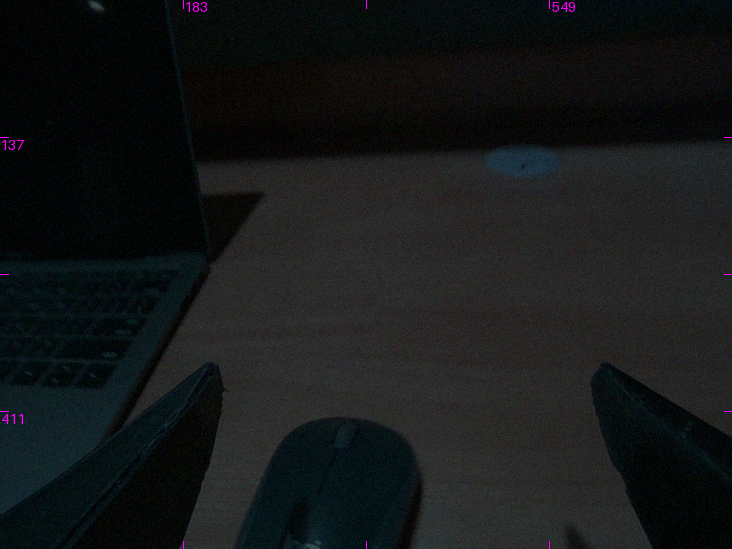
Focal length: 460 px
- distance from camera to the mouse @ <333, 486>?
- 6.0 in, roughly.
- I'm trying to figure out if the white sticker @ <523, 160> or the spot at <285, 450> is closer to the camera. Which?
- The closer one is the spot at <285, 450>.
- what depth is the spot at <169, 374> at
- I'd say 9.7 in.
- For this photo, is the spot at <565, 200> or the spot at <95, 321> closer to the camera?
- Going with the spot at <95, 321>.
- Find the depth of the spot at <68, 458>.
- Roughly 7.7 in from the viewpoint.
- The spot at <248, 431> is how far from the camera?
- Roughly 8.5 in from the viewpoint.
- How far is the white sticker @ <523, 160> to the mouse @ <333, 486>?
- I'd say 14.9 in.
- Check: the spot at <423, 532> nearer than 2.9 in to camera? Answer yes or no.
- no
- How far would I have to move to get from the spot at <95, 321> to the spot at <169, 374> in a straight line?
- 2.6 in or so.
